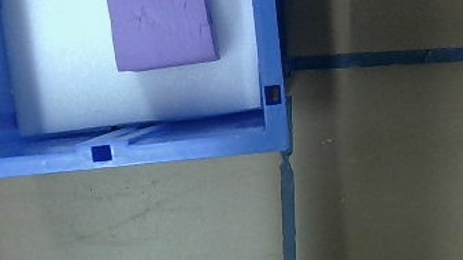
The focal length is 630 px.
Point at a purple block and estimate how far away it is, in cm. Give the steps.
Location: (159, 11)
Endpoints: (111, 21), (209, 6)
Size in the image = sqrt((209 - 111)**2 + (21 - 6)**2) = 99 px
Real size ~ 5.8 cm
Distance = focal length * real size / size in the image = 630 * 5.8 / 99 = 36.9 cm
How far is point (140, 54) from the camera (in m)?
0.378
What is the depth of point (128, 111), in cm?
44.0
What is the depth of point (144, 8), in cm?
36.9
